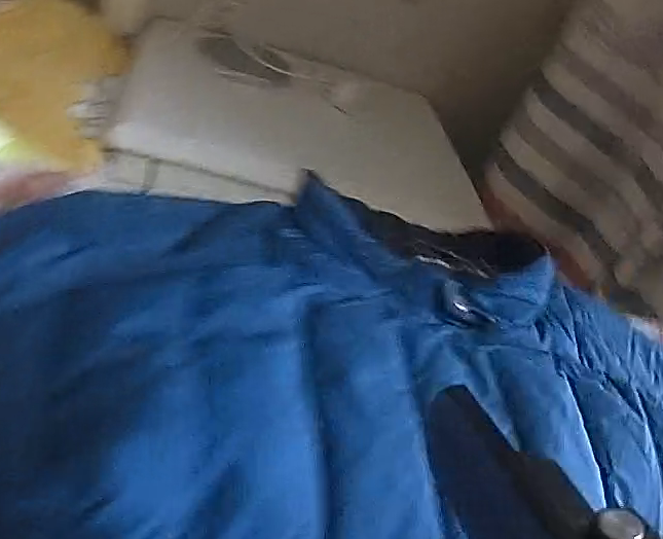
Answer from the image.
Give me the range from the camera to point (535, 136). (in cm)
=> 87.9 cm
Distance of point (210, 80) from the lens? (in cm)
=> 83.3 cm
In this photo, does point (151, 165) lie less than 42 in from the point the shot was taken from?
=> yes
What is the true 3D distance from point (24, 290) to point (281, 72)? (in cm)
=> 77.5 cm
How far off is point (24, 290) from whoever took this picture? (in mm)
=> 223 mm
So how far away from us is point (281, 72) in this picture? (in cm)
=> 93.3 cm
